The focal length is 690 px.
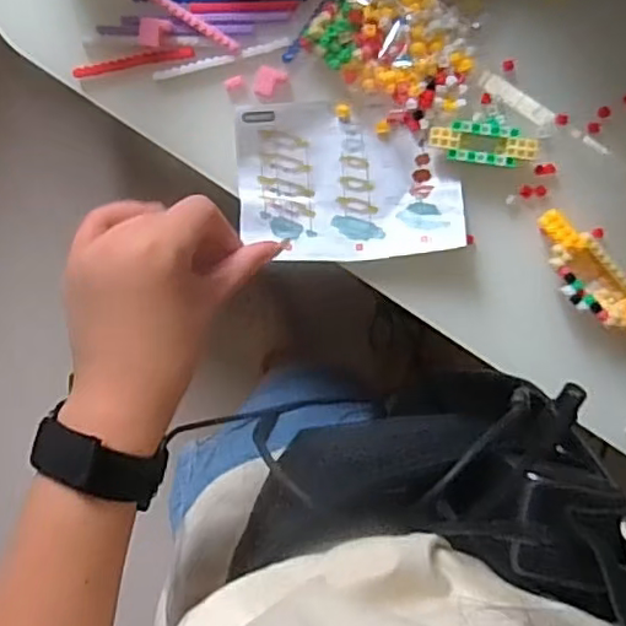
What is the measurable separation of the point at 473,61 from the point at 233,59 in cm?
17.8

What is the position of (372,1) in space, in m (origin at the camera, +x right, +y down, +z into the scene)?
(0.043, -0.225, 0.471)

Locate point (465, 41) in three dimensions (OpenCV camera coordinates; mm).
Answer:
(111, -199, 479)

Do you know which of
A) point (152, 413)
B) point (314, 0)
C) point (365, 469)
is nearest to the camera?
point (152, 413)

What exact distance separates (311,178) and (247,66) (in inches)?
3.83

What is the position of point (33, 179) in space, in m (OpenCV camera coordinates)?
(-0.583, -0.284, 1.416)

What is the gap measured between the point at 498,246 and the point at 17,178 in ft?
3.898

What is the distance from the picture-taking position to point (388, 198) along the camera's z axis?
516mm

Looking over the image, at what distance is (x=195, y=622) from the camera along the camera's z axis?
338mm

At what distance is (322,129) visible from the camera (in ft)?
1.667

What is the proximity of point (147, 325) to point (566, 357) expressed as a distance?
33.5 cm

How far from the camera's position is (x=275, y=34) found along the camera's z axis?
50.2 centimetres

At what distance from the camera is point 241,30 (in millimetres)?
504

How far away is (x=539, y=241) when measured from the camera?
1.679 feet

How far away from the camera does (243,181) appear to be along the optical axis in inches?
20.12

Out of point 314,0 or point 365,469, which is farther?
point 314,0

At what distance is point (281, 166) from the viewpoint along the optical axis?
513 mm

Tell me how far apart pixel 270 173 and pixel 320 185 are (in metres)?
0.039

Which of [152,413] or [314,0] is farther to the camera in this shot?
[314,0]

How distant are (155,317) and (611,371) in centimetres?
35.8

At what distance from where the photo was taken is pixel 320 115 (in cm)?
50.5

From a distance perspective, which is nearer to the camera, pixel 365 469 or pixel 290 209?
pixel 365 469

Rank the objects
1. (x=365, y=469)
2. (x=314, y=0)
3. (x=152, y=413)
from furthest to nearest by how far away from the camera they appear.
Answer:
1. (x=314, y=0)
2. (x=365, y=469)
3. (x=152, y=413)
